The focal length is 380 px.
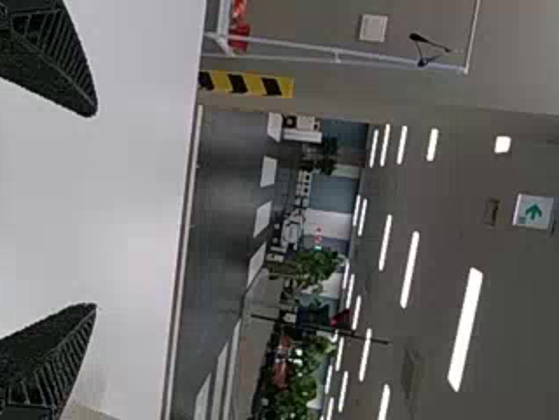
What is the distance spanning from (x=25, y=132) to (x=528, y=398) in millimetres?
3583

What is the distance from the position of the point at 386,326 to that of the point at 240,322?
2.81 meters

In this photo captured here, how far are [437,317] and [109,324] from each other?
200.99 inches

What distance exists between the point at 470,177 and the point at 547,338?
2200 mm

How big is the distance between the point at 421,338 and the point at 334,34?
4.59m

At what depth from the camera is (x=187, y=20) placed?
19.45 inches

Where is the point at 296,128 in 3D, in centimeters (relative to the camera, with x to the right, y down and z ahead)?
(36.7, -190.9, 895.5)

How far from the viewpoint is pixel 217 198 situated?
13.080 feet

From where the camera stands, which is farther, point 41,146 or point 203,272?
point 203,272

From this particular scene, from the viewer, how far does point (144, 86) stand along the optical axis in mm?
407

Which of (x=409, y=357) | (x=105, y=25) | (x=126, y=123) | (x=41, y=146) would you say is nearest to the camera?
(x=41, y=146)

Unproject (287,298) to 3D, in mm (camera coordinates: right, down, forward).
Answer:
(179, 2297, 9917)

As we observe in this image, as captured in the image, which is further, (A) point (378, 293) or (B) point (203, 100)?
(A) point (378, 293)

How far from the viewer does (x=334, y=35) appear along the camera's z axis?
195.8 cm

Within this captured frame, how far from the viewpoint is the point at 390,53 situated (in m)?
1.94

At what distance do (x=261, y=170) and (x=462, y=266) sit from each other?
3.34m

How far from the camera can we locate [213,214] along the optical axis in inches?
154.47

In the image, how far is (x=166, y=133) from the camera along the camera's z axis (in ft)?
1.60

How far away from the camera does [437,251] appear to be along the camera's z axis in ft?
17.32

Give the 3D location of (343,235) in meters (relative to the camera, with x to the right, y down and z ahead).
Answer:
(2.203, 0.892, 13.587)

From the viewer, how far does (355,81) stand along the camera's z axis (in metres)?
1.98

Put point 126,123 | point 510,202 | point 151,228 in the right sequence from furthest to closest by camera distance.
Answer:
point 510,202 > point 151,228 > point 126,123

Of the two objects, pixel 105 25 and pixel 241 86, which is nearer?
pixel 105 25
